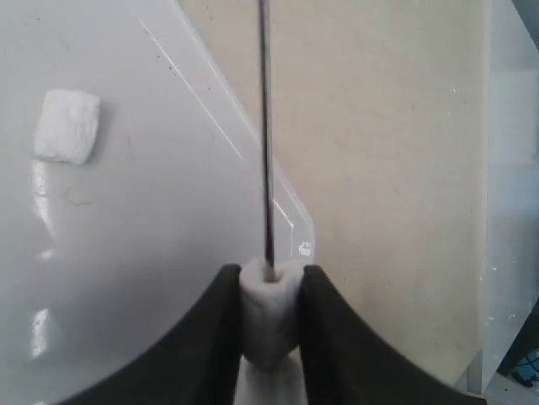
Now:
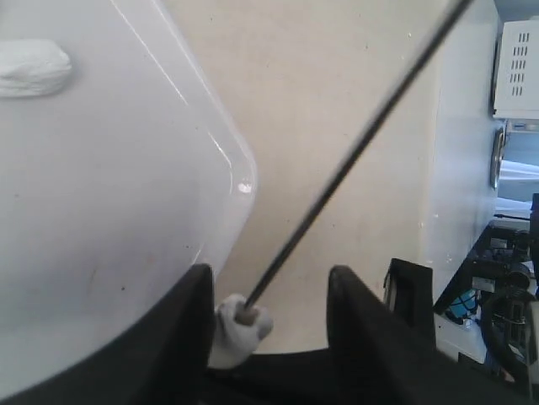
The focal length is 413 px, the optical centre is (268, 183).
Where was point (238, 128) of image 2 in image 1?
[298, 195]
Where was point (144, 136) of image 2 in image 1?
[219, 209]
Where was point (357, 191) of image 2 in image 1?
[411, 247]
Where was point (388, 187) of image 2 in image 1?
[442, 242]
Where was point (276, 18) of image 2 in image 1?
[329, 94]
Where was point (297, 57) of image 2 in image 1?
[348, 125]
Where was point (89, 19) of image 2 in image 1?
[179, 116]
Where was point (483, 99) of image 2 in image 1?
[534, 143]
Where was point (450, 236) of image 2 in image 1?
[512, 290]
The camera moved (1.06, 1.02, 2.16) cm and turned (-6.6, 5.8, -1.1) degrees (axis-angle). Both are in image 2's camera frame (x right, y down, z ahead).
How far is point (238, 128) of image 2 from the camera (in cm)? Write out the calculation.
In image 1: (298, 195)
Lens distortion: small
Without the rotation = (298, 195) rotated by (6.6, -5.8, 1.1) degrees = (256, 147)
Disparity in y = 147 - 128 = 19 px
Pixels from centre = 147 - 183 = -36 px
Depth = (focal length * move down - pixels from centre * move ahead) / disparity = (413 * 1.02 - (-36) * 2.16) / 19 = (421.26 - (-77.76)) / 19 = 499.02 / 19 = 26.3 cm
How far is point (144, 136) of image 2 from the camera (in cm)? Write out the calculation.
In image 1: (219, 209)
Lens distortion: small
Without the rotation = (219, 209) rotated by (6.6, -5.8, 1.1) degrees = (176, 160)
Disparity in x = 176 - 144 = 32 px
Pixels from centre = 176 - 268 = -92 px
Depth = (focal length * move right - pixels from centre * move ahead) / disparity = (413 * 1.06 - (-92) * 2.16) / 32 = (437.78 - (-198.72)) / 32 = 636.5 / 32 = 19.9 cm
